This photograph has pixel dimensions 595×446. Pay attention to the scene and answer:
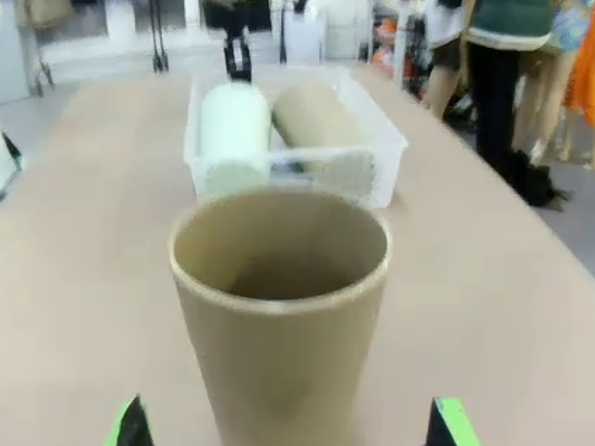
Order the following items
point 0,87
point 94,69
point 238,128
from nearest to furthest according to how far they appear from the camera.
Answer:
point 238,128 < point 0,87 < point 94,69

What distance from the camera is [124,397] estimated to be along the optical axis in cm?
31.1

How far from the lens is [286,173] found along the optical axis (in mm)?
472

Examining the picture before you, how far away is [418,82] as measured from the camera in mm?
2888

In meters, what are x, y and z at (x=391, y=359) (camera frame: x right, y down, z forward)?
(0.067, 0.095, 0.345)

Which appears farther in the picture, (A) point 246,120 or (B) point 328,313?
(A) point 246,120

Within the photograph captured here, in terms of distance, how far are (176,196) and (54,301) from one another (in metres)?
0.192

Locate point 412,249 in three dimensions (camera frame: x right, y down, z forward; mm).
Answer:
(106, 24, 459)

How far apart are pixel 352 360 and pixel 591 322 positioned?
286mm

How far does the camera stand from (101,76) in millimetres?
3757

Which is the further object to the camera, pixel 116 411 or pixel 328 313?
pixel 116 411

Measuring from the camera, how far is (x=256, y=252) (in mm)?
236

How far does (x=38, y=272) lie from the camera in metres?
0.426

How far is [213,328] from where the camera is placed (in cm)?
17.6

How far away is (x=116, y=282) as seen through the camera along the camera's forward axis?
41.5cm

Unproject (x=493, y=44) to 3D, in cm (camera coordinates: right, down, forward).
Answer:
(70.1, -64.9, 166.8)

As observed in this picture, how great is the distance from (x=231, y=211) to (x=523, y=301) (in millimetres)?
288

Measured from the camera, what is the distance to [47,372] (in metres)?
0.326

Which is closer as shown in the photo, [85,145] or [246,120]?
[246,120]

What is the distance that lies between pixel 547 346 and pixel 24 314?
420 mm

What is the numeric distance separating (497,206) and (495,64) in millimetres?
1461

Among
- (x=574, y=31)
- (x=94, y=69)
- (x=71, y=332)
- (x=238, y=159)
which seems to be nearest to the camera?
(x=71, y=332)

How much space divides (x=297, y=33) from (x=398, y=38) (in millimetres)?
1125
